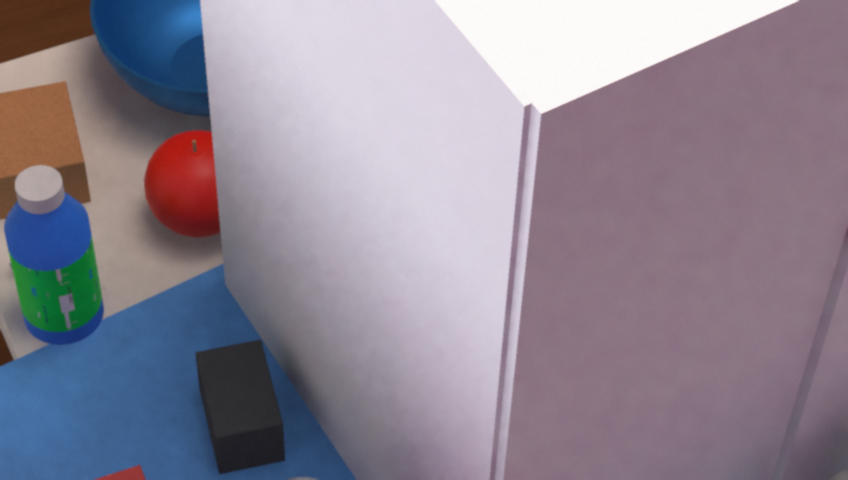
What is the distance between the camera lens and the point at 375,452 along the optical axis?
1.239 m

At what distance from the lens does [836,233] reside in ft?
3.504

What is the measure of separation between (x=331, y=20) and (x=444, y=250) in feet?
0.424

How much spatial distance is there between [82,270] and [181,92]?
171 millimetres

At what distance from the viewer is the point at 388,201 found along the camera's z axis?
1035 mm

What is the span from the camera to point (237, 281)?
1368mm

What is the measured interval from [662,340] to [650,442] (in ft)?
0.339

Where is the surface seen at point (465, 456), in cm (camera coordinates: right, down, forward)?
(2.3, 11.8, 109.0)

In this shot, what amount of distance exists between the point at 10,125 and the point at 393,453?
0.414 m

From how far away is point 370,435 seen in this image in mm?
1234

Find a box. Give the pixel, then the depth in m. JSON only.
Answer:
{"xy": [240, 406], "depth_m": 1.282}

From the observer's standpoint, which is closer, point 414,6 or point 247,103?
point 414,6

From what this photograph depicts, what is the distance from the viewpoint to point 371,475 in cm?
126.8

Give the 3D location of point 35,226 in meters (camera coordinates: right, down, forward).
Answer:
(-0.250, -0.009, 1.281)

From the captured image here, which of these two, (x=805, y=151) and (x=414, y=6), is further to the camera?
(x=805, y=151)

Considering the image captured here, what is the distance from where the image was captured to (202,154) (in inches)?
54.43

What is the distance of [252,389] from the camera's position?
1291 mm

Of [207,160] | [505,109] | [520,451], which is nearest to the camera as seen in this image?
[505,109]
